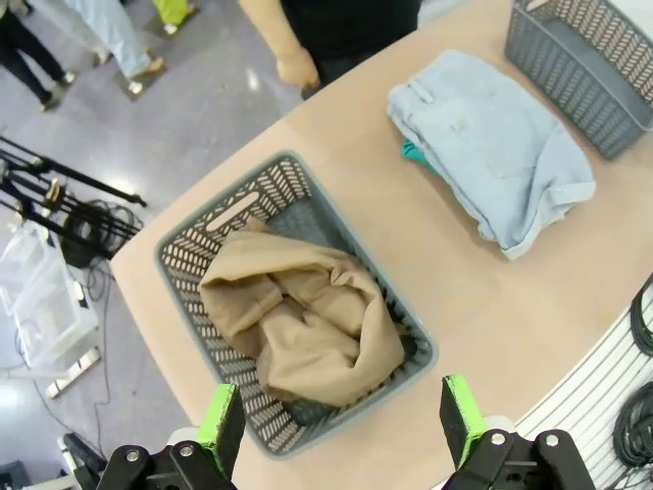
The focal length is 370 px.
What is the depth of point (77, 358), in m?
1.510
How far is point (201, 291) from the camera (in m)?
0.421
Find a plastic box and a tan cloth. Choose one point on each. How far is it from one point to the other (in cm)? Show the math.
Plastic box: at (579, 48), depth ≈ 52.6 cm
Tan cloth: at (296, 305), depth ≈ 48.5 cm
Gap across the image ≈ 70.9 cm
Depth gap = 52.6 − 48.5 = 4.1 cm
Total distance = √(gap across the image² + depth gap²) = √(70.9² + 4.1²) = 71.0 cm
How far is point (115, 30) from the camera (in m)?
1.381
